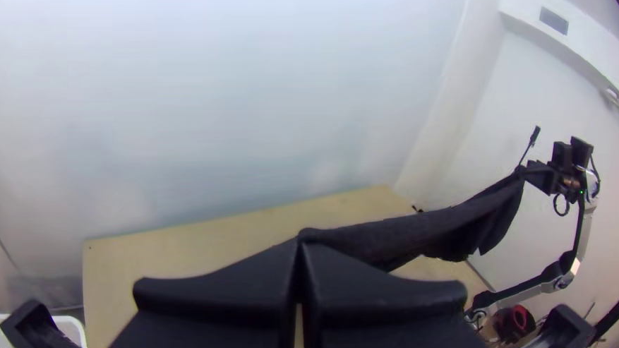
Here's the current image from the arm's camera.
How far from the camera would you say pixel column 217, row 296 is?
1.5 in.
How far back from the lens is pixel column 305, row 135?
29.9 in.
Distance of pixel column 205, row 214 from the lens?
27.9 in.
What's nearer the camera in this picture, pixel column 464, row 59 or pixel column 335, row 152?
Pixel column 335, row 152.
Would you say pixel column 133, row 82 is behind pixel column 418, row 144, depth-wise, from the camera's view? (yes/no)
No.
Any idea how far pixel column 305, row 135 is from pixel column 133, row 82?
20.5 in.
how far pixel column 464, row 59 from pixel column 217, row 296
60.1 in.
